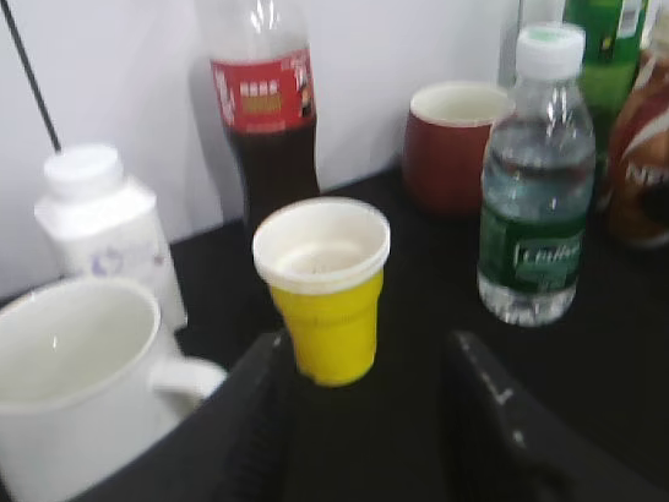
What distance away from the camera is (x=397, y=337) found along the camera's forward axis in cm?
37.3

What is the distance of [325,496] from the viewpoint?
0.300m

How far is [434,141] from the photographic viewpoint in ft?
1.490

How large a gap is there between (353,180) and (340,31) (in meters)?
0.144

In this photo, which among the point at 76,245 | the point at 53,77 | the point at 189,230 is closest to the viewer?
the point at 76,245

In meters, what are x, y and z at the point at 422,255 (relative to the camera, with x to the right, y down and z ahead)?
(0.063, 0.003, 0.433)

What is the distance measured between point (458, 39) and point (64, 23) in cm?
31.6

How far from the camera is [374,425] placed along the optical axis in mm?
327

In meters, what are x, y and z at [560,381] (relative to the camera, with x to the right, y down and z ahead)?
(0.125, 0.072, 0.335)

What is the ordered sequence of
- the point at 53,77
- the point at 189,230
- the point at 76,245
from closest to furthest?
the point at 76,245 → the point at 53,77 → the point at 189,230

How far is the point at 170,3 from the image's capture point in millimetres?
379

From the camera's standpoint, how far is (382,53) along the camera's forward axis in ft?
1.592

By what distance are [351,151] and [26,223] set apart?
0.262 metres

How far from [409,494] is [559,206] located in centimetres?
16.5

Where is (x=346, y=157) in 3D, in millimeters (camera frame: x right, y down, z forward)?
(10, -84, 536)

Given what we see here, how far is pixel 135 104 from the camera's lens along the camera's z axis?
0.411 metres

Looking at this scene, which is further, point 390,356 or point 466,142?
point 466,142

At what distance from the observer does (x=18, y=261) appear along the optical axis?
0.446 m

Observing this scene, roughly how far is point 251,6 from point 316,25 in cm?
9.4

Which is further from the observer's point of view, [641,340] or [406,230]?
[406,230]

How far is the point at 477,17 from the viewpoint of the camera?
0.514 meters

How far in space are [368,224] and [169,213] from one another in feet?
0.675

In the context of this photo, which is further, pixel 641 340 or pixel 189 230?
pixel 189 230
